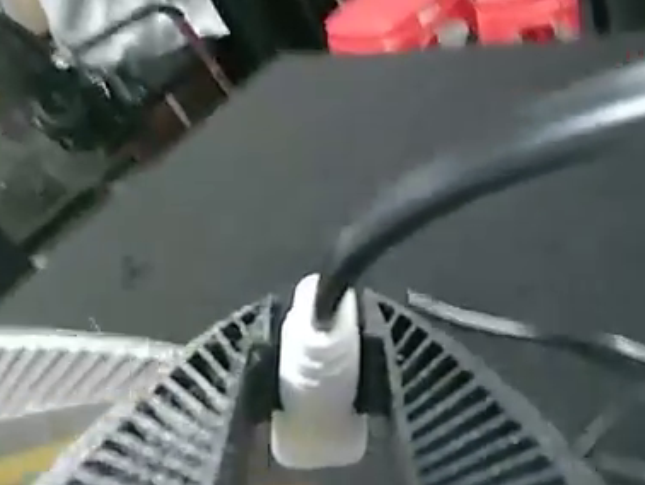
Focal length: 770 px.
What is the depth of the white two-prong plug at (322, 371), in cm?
11.4
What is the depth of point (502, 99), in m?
0.523
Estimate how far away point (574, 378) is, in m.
0.325
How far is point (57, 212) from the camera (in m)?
2.662
